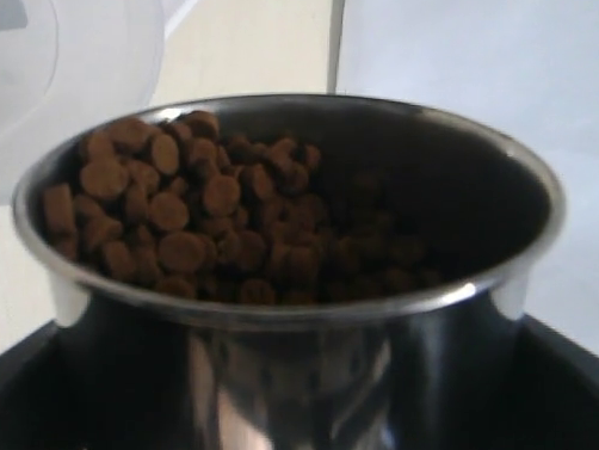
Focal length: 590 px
Question: Checking: how far is the mug at column 292, row 359 from my camera right now?
A) 1.0 cm
B) 7.2 cm
C) 3.7 cm
D) 1.9 cm
Answer: B) 7.2 cm

Question: Checking: how far is the container at column 18, row 85 from my camera right now?
A) 18.0 cm
B) 76.7 cm
C) 37.1 cm
Answer: A) 18.0 cm

Question: Checking: how far is the spot at pixel column 456, row 394 from my camera right now?
A) 4.5 cm
B) 2.4 cm
C) 8.6 cm
Answer: C) 8.6 cm

Question: Checking: how far is the spot at pixel column 438, row 349 from my camera right now?
A) 7.9 cm
B) 4.9 cm
Answer: A) 7.9 cm

Question: Checking: how far is the spot at pixel column 295, row 439 from my camera right now?
A) 16.5 cm
B) 7.8 cm
C) 3.7 cm
Answer: B) 7.8 cm

Question: Checking: how far is the spot at pixel column 292, row 22 from my camera right now?
A) 49.0 cm
B) 15.1 cm
C) 27.2 cm
D) 88.3 cm
Answer: A) 49.0 cm

Question: How far from the camera would you say the spot at pixel column 427, row 38 is?
A) 28.5 cm
B) 47.3 cm
C) 17.1 cm
D) 10.3 cm
Answer: B) 47.3 cm

